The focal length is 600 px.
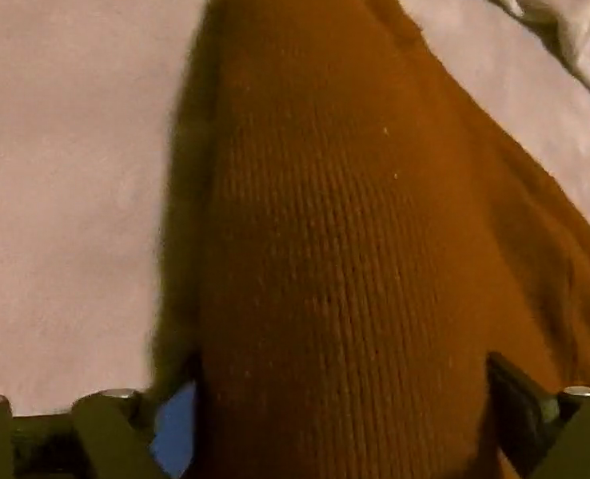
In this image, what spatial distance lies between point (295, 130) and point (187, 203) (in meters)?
0.041

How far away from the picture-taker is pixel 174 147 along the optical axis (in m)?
0.174

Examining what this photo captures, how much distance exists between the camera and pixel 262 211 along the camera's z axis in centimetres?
14.1

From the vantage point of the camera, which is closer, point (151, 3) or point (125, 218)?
point (125, 218)

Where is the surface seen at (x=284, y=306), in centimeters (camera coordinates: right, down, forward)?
(-0.2, 1.4, 12.7)

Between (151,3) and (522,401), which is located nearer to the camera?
(522,401)

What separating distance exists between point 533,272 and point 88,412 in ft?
0.656

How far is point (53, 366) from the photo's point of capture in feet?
0.419

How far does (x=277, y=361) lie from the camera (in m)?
0.123

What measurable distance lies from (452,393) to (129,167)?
103mm

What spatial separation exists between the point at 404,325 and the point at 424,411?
0.019 meters

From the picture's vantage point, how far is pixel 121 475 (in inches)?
2.98

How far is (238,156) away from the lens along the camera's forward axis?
153 millimetres

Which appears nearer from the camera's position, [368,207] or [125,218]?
[368,207]

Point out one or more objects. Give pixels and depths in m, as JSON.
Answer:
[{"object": "rust-brown knitted garment", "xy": [360, 251], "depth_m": 0.128}]

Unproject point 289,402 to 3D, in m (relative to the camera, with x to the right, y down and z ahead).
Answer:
(-0.002, 0.033, 0.118)

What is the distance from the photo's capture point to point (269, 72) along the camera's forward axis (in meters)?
0.164

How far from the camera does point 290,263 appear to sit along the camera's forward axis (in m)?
0.131
